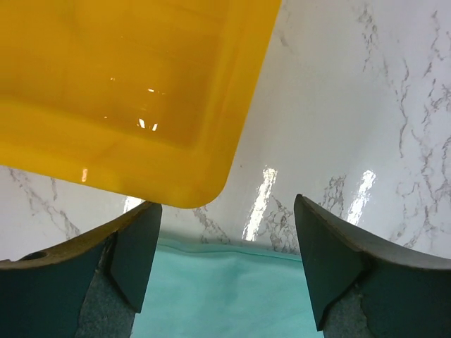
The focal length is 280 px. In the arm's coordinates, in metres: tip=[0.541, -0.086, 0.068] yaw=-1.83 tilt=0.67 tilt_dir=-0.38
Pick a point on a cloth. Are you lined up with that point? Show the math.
Cloth: at (208, 290)
Where the gripper would land if it went straight down: (220, 181)
Gap right in the picture ≈ -0.010 m
Gap up in the picture ≈ -0.093 m
Picture right, in the arm's axes = (cos(yaw), sin(yaw)) = (cos(-1.83), sin(-1.83)) = (-0.256, -0.967)
Picture up, in the arm's axes = (-sin(yaw), cos(yaw)) = (0.967, -0.256)
Move = gap right * picture right + gap up * picture up = -0.010 * (-0.256, -0.967) + (-0.093) * (0.967, -0.256) = (-0.087, 0.033) m
Target = tip + move = (0.541, -0.086) + (-0.087, 0.033) = (0.454, -0.053) m
Distance to move = sqrt((-0.087)^2 + 0.033^2) = 0.093 m
Lined up (within 0.02 m)? 0.093 >= 0.02, so no
